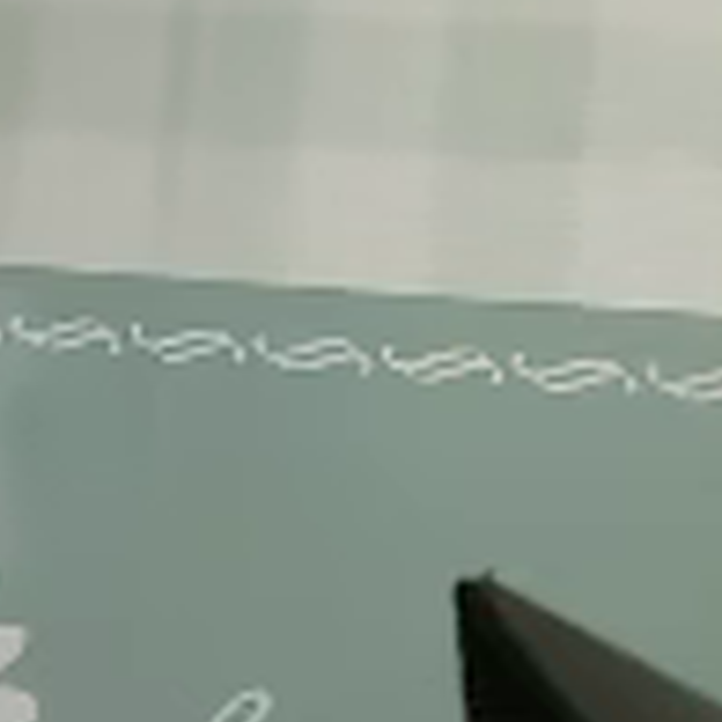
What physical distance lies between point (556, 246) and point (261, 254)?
82 millimetres

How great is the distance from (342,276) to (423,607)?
94 millimetres

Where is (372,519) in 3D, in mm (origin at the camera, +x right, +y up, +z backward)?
(3, -43, -469)

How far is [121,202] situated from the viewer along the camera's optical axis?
486 mm

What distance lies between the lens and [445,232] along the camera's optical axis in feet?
1.575

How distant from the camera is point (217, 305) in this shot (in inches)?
18.92

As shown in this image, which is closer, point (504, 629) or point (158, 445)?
point (504, 629)

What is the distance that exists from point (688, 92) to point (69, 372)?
7.45 inches

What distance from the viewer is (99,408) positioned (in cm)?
47.8

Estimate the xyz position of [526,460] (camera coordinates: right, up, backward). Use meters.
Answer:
(0.044, -0.027, -0.470)

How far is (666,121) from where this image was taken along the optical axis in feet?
1.575

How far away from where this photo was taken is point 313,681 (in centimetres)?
46.2

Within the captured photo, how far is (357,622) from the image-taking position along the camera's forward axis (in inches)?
18.29

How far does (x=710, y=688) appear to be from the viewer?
17.98 inches

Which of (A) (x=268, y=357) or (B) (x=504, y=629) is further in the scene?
(A) (x=268, y=357)

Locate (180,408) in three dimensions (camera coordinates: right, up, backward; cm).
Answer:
(-5.1, -1.4, -47.7)

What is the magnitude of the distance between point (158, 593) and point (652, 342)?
151 mm

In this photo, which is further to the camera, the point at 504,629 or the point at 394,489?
the point at 394,489

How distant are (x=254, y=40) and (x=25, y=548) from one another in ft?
0.528

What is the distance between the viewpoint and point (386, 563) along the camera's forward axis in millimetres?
467

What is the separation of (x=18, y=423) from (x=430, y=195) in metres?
0.134
